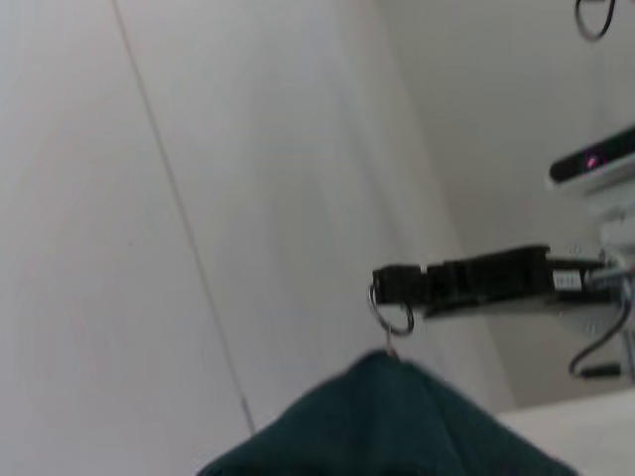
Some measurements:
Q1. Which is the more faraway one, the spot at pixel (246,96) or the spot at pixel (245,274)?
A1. The spot at pixel (246,96).

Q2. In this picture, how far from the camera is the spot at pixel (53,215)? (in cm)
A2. About 51.4 cm.

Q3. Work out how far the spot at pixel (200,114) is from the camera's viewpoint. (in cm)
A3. About 74.0 cm.

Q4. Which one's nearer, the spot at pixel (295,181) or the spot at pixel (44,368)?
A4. The spot at pixel (44,368).

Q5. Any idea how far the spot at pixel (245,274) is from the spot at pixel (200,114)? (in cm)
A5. About 20.3 cm.

